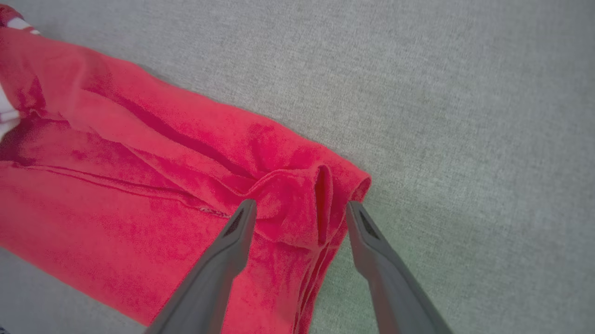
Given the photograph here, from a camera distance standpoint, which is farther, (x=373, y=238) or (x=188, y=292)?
(x=373, y=238)

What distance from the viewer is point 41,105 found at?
6.08 inches

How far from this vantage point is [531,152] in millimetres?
135

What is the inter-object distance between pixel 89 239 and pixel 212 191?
0.315 feet

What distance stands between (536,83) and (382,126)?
0.355 ft

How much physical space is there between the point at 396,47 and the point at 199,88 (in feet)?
0.461

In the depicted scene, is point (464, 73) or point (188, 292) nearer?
point (188, 292)

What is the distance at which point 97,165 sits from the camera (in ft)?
0.500

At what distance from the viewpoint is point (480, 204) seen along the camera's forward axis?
0.133 m

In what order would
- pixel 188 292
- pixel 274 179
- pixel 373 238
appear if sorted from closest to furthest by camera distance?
pixel 188 292, pixel 373 238, pixel 274 179

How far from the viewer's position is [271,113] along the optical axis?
153 millimetres

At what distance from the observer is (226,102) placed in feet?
0.519

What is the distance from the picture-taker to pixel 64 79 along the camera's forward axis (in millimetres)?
145

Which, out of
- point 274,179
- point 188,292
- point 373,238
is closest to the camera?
point 188,292

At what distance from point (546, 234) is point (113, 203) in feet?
0.875

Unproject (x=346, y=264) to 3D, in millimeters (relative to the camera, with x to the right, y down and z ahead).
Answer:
(29, 58, 135)

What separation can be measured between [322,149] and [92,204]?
157 millimetres

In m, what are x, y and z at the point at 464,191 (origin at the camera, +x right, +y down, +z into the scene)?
(0.099, 0.016, 0.135)

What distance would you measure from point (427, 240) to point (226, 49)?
0.185m

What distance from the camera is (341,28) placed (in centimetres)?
16.2

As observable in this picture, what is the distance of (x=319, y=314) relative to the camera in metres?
0.133

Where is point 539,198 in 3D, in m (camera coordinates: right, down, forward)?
(0.143, 0.020, 0.130)
